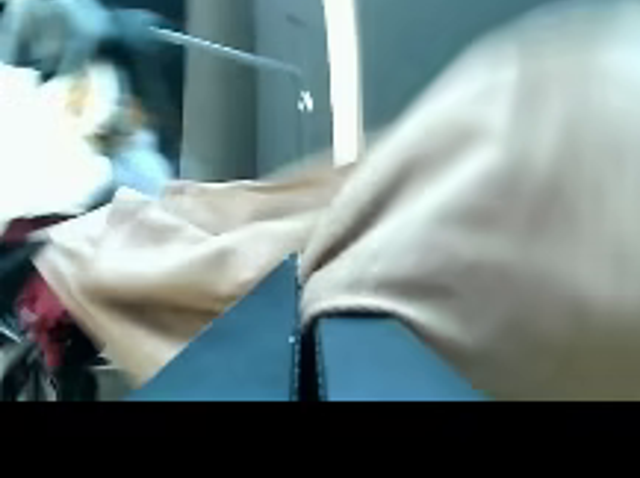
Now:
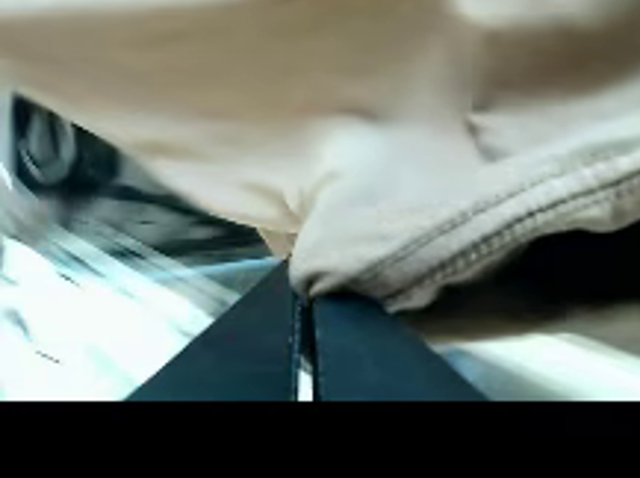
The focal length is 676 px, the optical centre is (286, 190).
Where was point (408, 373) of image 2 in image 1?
on the gripper
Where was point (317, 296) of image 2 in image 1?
on the gripper
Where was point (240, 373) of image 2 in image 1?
on the gripper
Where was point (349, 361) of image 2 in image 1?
on the gripper
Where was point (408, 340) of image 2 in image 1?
on the gripper
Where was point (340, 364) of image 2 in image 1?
on the gripper
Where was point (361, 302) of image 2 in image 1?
on the gripper
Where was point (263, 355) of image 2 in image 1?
on the gripper
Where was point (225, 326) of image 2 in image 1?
on the gripper
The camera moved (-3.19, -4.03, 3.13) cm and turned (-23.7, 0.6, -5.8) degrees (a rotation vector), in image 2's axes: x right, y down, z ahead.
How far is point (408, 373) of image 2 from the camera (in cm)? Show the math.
Match in image 1: it moves with the camera, so can't triangulate
Estimated depth ≈ 10.6 cm
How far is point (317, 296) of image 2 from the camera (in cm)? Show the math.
Match in image 1: it moves with the camera, so can't triangulate
Estimated depth ≈ 14.2 cm
